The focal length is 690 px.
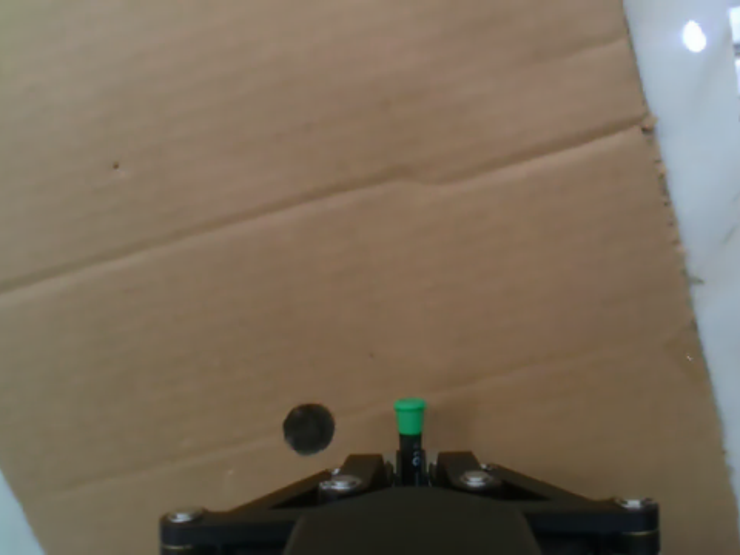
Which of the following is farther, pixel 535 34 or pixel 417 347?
pixel 417 347

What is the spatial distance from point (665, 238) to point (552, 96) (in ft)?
0.220

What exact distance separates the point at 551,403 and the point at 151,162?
0.176m

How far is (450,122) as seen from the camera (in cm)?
24.3

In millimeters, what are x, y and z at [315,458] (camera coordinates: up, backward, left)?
(-74, -289, 22)

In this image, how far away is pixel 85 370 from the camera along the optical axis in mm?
288

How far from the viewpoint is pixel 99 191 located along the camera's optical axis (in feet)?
0.867

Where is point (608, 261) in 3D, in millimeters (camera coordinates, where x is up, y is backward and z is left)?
(6, -252, -88)

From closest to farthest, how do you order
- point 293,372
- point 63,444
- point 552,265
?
point 552,265
point 293,372
point 63,444

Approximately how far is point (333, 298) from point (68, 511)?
0.501 feet

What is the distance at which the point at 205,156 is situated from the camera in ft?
0.840

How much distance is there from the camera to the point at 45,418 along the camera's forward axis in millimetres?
297

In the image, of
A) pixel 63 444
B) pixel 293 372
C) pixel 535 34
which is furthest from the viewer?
pixel 63 444

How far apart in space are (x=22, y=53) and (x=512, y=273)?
18.9 centimetres

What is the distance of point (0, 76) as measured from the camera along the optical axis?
255mm

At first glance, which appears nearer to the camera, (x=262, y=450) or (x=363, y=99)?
(x=363, y=99)

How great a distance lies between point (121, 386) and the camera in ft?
0.945

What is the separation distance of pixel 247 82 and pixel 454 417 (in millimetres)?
148

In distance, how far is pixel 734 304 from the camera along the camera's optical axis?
0.257m

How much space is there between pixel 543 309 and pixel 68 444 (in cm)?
20.2

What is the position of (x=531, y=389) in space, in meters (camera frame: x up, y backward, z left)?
(-0.044, -0.270, -0.063)

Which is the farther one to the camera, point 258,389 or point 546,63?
point 258,389

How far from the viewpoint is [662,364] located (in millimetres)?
262
